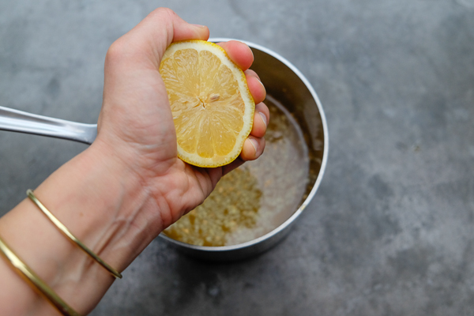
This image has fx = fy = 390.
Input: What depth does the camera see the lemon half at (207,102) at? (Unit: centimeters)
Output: Approx. 21.5 cm.
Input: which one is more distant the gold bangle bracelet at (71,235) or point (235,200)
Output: Point (235,200).
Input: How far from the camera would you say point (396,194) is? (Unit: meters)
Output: Approx. 0.283 m.
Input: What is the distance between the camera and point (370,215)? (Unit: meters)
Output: Approx. 0.279 m.
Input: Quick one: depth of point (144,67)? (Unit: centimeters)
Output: Approx. 19.2 cm.
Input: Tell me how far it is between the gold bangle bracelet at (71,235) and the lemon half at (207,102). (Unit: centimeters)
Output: Approx. 9.6 cm.
